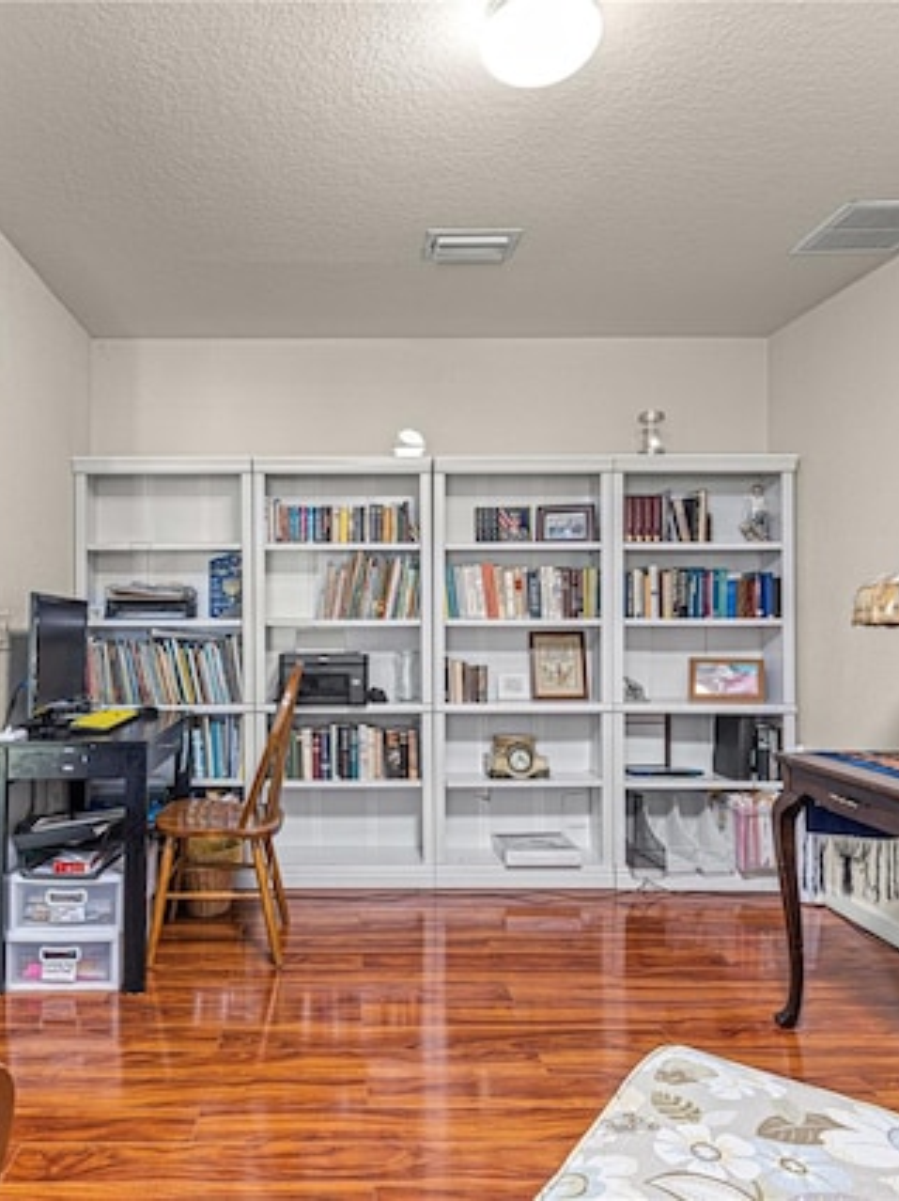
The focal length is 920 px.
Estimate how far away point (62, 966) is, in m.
2.834
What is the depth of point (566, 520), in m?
3.994
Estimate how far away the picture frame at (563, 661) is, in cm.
402.7
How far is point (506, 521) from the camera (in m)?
4.016
